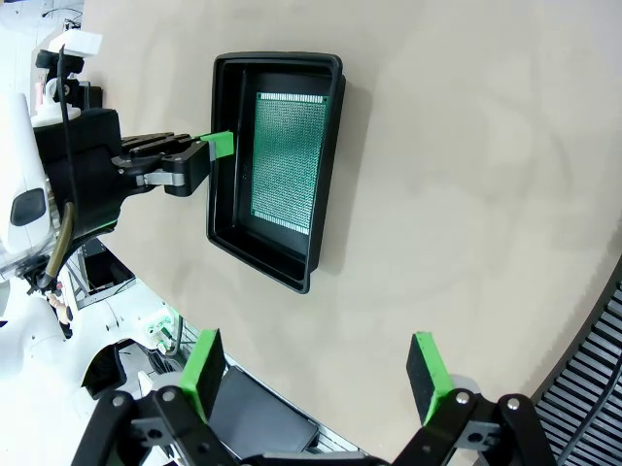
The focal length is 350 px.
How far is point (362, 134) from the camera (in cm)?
25.0
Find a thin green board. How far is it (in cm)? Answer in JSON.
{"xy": [290, 120], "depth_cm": 28.4}
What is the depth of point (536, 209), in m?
0.189
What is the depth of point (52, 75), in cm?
17.2
